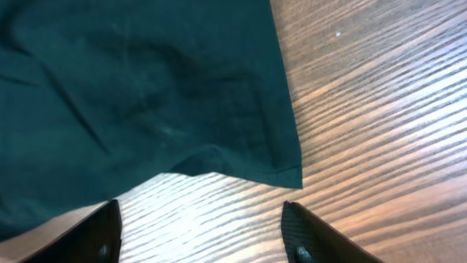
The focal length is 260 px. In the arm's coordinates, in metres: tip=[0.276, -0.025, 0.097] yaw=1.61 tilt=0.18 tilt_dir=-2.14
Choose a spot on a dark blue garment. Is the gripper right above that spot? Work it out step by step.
Dark blue garment: pixel (119, 83)
Going straight down, the gripper lands at: (229, 118)
Gap right in the picture ≈ -0.086 m
Gap up in the picture ≈ 0.023 m
Picture right, in the arm's axes = (cos(yaw), sin(yaw)) = (cos(1.61), sin(1.61)) = (-0.039, 0.999)
Picture up, in the arm's axes = (-sin(yaw), cos(yaw)) = (-0.999, -0.039)
Move = gap right × picture right + gap up × picture up = -0.086 × (-0.039, 0.999) + 0.023 × (-0.999, -0.039) = (-0.020, -0.087) m
Goal = tip + move = (0.276, -0.025) + (-0.020, -0.087) = (0.256, -0.112) m
Length of the move = √((-0.020)² + (-0.087)²) = 0.089 m
Lined up (within 0.02 m)? 0.089 ≥ 0.02, so no
